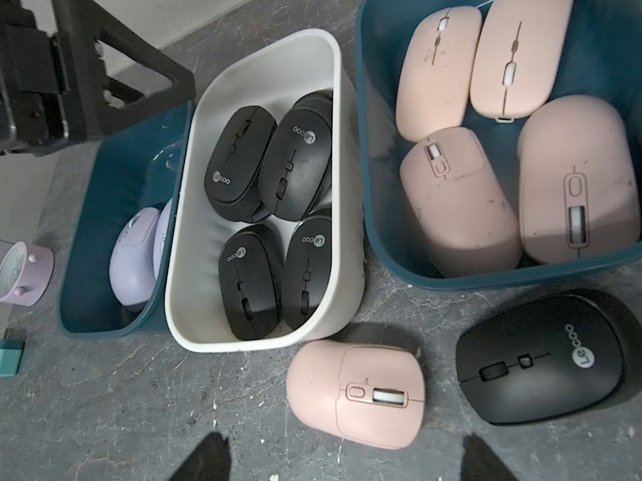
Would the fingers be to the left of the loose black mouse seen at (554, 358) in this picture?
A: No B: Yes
B: Yes
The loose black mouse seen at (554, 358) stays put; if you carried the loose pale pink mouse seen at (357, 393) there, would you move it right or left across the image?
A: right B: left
A: right
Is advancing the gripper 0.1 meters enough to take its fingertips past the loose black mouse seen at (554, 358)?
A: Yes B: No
A: Yes
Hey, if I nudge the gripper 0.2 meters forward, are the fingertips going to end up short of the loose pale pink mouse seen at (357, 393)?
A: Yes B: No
B: No
